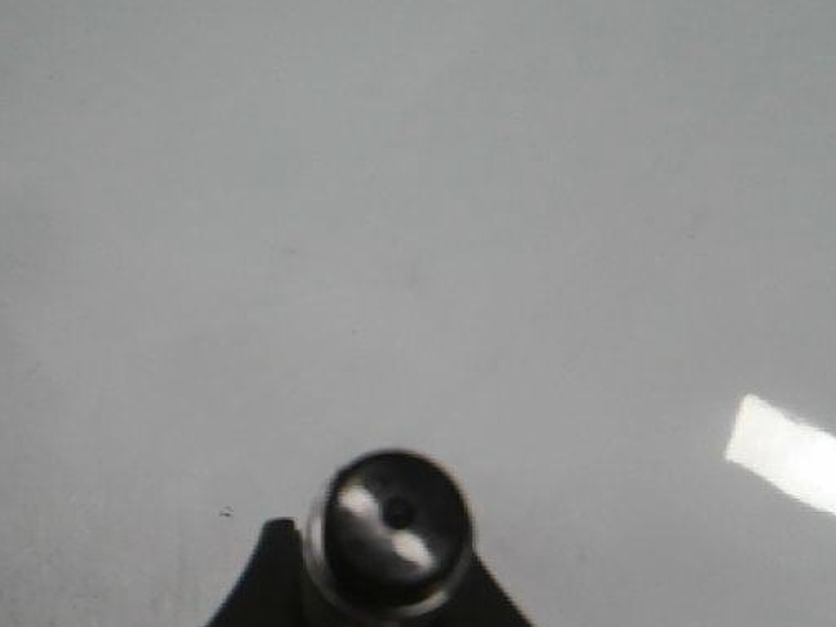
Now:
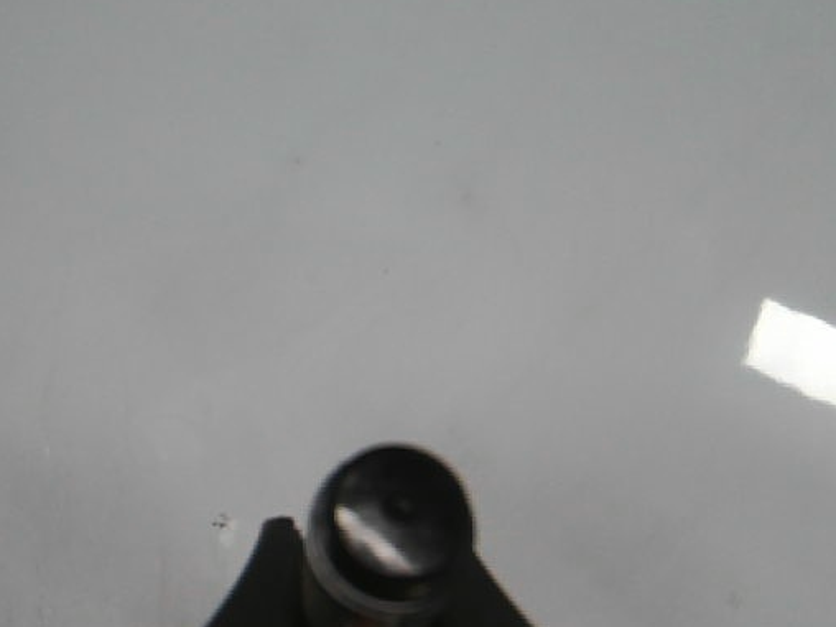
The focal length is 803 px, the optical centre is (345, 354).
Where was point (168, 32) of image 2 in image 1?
[198, 152]
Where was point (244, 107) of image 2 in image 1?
[254, 210]
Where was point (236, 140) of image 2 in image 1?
[247, 234]
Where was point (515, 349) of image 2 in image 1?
[445, 386]
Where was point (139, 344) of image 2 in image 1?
[168, 383]
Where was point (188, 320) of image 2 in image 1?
[206, 365]
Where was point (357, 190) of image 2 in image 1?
[336, 271]
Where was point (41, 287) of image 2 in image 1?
[94, 341]
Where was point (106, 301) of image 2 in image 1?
[144, 352]
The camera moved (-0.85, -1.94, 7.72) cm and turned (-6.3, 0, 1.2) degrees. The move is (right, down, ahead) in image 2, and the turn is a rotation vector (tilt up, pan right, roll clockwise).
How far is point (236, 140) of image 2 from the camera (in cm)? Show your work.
Same point in image 1: (247, 234)
Lens distortion: small
Without the rotation = (247, 234) rotated by (6.3, 0, -1.2) degrees = (241, 144)
Shift in x = 241 - 236 = 5 px, too small to triangulate
Depth by eye ≈ 26.3 cm
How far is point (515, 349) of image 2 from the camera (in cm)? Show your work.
Same point in image 1: (445, 386)
Lens distortion: small
Without the rotation = (445, 386) rotated by (6.3, 0, -1.2) degrees = (445, 295)
Shift in x = 445 - 515 = -70 px
Pixels from centre = 445 - 345 = 100 px
Depth = (focal length × move right - pixels from centre × move ahead) / shift = (803 × (-0.85) - 100 × 7.72) / (-70) = (-682.55 - 772) / (-70) = -1454.55 / (-70) = 20.8 cm
